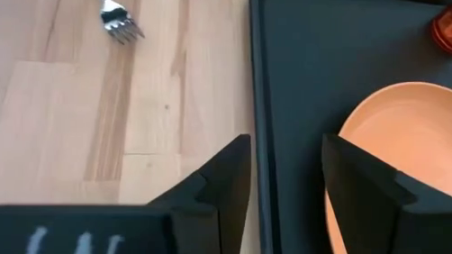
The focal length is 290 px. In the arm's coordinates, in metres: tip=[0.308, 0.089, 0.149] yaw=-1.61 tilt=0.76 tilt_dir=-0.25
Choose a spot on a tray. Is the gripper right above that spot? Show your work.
Tray: pixel (342, 43)
Going straight down, the gripper lands at: (235, 183)
Error right in the picture ≈ 0.120 m
Error up in the picture ≈ 0.157 m
Picture right, in the arm's axes = (cos(yaw), sin(yaw)) = (cos(-1.61), sin(-1.61)) = (-0.039, -0.999)
Picture up, in the arm's axes = (-sin(yaw), cos(yaw)) = (0.999, -0.039)
Move = error right × picture right + error up × picture up = 0.120 × (-0.039, -0.999) + 0.157 × (0.999, -0.039) = (0.152, -0.126) m
Target = tip + move = (0.308, 0.089) + (0.152, -0.126) = (0.460, -0.037) m
Length of the move = √(0.152² + (-0.126)²) = 0.197 m
Lined up (within 0.02 m)? 0.197 ≥ 0.02, so no
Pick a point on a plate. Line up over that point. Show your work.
Plate: pixel (416, 124)
Going straight down, the gripper lands at: (235, 183)
Error right in the picture ≈ 0.196 m
Error up in the picture ≈ 0.065 m
Picture right, in the arm's axes = (cos(yaw), sin(yaw)) = (cos(-1.61), sin(-1.61)) = (-0.039, -0.999)
Picture up, in the arm's axes = (-sin(yaw), cos(yaw)) = (0.999, -0.039)
Move = error right × picture right + error up × picture up = 0.196 × (-0.039, -0.999) + 0.065 × (0.999, -0.039) = (0.057, -0.198) m
Target = tip + move = (0.308, 0.089) + (0.057, -0.198) = (0.365, -0.109) m
Length of the move = √(0.057² + (-0.198)²) = 0.206 m
Already lined up (within 0.02 m)? 0.206 ≥ 0.02, so no
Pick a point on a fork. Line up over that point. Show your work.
Fork: pixel (121, 25)
Going straight down, the gripper lands at: (235, 183)
Error right in the picture ≈ -0.114 m
Error up in the picture ≈ 0.142 m
Picture right, in the arm's axes = (cos(yaw), sin(yaw)) = (cos(-1.61), sin(-1.61)) = (-0.039, -0.999)
Picture up, in the arm's axes = (-sin(yaw), cos(yaw)) = (0.999, -0.039)
Move = error right × picture right + error up × picture up = -0.114 × (-0.039, -0.999) + 0.142 × (0.999, -0.039) = (0.146, 0.108) m
Target = tip + move = (0.308, 0.089) + (0.146, 0.108) = (0.454, 0.197) m
Length of the move = √(0.146² + 0.108²) = 0.182 m
Already lined up (within 0.02 m)? 0.182 ≥ 0.02, so no
